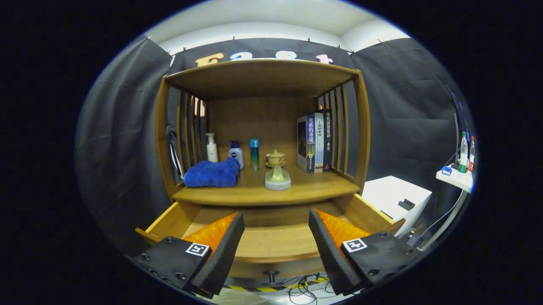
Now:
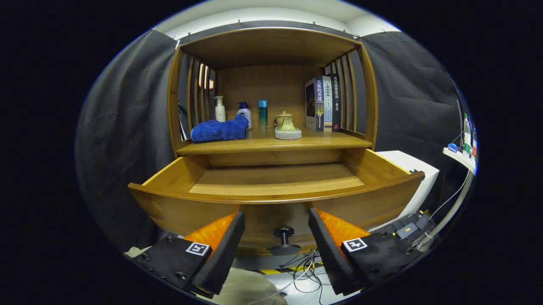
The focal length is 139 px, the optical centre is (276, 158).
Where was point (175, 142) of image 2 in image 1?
[168, 185]
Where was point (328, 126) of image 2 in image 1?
[318, 167]
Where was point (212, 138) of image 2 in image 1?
[204, 185]
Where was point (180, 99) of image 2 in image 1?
[174, 124]
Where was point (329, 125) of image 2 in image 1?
[320, 166]
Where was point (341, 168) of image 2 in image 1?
[330, 208]
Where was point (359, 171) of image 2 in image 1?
[347, 212]
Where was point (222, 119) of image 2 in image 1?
[214, 159]
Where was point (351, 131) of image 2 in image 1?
[341, 172]
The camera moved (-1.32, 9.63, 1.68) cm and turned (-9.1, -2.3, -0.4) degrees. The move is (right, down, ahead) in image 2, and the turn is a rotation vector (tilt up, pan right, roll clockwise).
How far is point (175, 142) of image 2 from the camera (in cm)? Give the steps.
Same point in image 1: (168, 185)
Lens distortion: too large to triangulate
Depth by eye ≈ 30.0 cm
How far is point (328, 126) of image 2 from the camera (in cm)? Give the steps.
Same point in image 1: (318, 167)
Lens distortion: too large to triangulate
Depth by eye ≈ 49.9 cm
